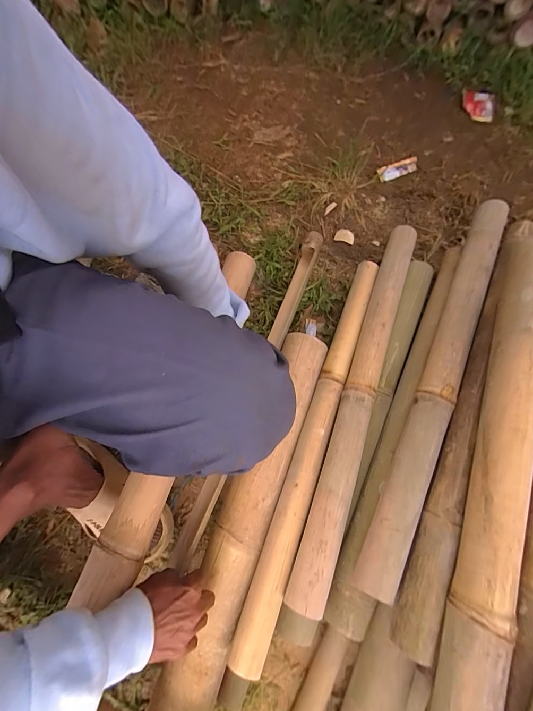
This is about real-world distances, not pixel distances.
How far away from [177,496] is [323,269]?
55.2cm

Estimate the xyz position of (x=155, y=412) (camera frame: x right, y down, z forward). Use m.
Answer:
(-0.080, 0.041, 0.233)

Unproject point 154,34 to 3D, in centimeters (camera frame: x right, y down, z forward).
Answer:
(-33.1, -94.5, 94.3)

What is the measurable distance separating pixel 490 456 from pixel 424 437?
0.084 m

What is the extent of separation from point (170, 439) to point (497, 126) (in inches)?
38.99

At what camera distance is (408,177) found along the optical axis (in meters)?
0.749

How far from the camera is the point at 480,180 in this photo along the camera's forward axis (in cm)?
71.9

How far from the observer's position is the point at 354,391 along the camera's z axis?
0.531m

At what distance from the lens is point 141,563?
407 millimetres

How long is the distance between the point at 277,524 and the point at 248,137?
35.22 inches

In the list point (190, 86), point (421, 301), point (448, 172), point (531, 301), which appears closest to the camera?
point (531, 301)

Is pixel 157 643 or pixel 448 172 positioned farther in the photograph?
pixel 448 172

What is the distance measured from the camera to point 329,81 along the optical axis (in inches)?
32.64

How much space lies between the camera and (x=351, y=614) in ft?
1.417

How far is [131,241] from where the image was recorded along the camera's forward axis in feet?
1.019

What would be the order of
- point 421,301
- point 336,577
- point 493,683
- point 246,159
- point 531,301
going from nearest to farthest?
point 493,683
point 531,301
point 336,577
point 421,301
point 246,159

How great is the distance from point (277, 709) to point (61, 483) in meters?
0.476

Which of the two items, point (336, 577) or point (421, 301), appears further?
point (421, 301)

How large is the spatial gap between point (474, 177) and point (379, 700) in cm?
94.6

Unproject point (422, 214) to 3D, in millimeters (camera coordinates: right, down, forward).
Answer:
(353, -320, 726)

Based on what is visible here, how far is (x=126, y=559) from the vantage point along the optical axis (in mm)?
403

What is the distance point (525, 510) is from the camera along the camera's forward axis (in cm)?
36.1

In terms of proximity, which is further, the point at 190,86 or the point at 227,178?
the point at 190,86
